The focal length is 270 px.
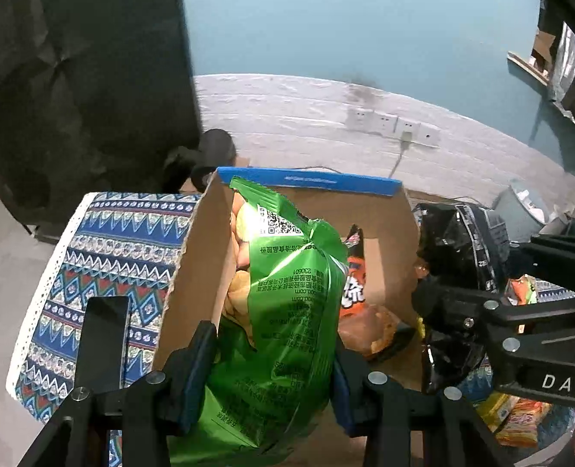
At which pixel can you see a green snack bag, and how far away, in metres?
[283,312], 0.086 metres

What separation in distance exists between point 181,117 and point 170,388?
0.810 meters

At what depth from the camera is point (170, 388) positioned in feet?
0.215

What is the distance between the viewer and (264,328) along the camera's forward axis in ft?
0.283

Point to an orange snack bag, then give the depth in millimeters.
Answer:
[357, 278], 267 millimeters

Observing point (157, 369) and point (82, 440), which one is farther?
point (157, 369)

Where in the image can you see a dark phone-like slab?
(102, 338)

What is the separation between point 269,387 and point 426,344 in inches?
3.43

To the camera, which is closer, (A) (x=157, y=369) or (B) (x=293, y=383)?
(B) (x=293, y=383)

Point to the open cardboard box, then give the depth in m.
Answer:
(189, 287), 0.226 m

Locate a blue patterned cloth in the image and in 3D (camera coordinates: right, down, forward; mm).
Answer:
(102,269), at (-274, 49, 322)

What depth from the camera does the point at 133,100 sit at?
46.5 cm

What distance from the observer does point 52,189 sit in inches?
16.19

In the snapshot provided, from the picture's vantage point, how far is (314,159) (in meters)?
0.948

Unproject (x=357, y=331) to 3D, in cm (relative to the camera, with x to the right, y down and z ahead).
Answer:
(6.7, 9.1, 23.1)

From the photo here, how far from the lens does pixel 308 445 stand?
0.202 meters

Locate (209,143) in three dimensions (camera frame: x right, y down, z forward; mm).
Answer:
(-247, -298, 804)

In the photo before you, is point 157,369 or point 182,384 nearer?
point 182,384

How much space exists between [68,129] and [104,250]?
0.253 meters

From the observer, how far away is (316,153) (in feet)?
3.047

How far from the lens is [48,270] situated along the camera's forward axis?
296 mm
